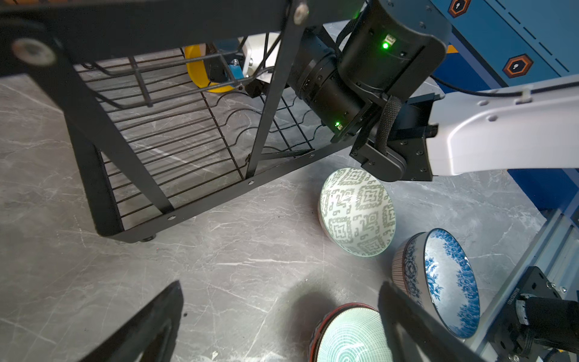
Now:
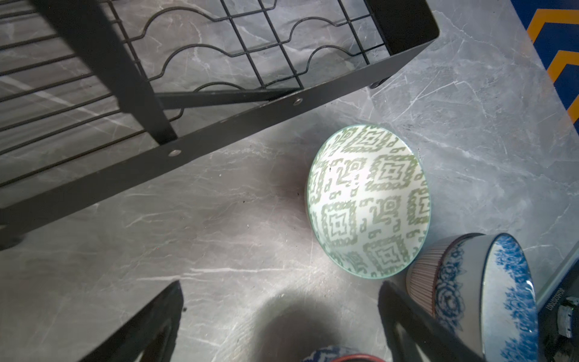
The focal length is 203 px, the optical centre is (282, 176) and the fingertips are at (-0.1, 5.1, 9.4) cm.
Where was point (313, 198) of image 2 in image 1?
[323, 213]
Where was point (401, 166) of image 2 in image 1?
[375, 192]
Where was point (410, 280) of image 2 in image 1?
[392, 266]
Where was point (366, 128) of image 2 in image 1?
[351, 169]
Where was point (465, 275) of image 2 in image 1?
[416, 251]
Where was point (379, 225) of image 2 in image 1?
[366, 231]
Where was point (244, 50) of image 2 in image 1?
[277, 128]
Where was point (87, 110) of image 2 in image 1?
[194, 164]
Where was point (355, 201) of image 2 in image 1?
[349, 217]
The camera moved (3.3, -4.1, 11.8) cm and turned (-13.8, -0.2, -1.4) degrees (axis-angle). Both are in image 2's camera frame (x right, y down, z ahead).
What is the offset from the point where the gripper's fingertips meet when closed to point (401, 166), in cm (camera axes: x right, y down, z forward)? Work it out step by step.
In image 1: (375, 192)
Lens distortion: small
Without the rotation = (375, 192) rotated by (13.8, 0.2, 1.4) degrees = (377, 145)
Parallax in x = 377 - 401 = -24 px
Pixels from centre = 377 - 282 = 95 px
Depth = (focal length × move right - pixels from centre × move ahead) / parallax = (203 × 3.3 - 95 × 11.8) / (-24) = (669.9 - 1121) / (-24) = -451.1 / (-24) = 18.8 cm
Right of the camera = (x - centre x) × depth / focal length = (401 - 282) × 18.8 / 203 = 11.0 cm
Down from the camera = (y - centre y) × depth / focal length = (166 - 176) × 18.8 / 203 = -0.9 cm
From the fingertips = (right, down, depth) - fingertips = (11.0, -0.9, 18.8) - (-0.1, 5.1, 9.4) = (11.1, -6.0, 9.4) cm
Between the fingers? no
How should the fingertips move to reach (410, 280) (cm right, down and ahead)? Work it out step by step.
In image 1: (392, 266)
Lens distortion: small
Without the rotation = (392, 266) rotated by (13.8, 0.2, 1.4) degrees = (383, 215)
Parallax in y = 215 - 280 = -65 px
Pixels from centre = 215 - 176 = 39 px
Depth = (focal length × move down - pixels from centre × move ahead) / parallax = (203 × (-4.1) - 39 × 11.8) / (-65) = (-832.3 - 460.2) / (-65) = -1292.5 / (-65) = 19.9 cm
Right of the camera ≈ 12.6 cm
Down from the camera ≈ 9.5 cm
From the fingertips = (right, down, depth) - fingertips = (12.6, 9.5, 19.9) - (-0.1, 5.1, 9.4) = (12.7, 4.4, 10.5) cm
Between the fingers? no
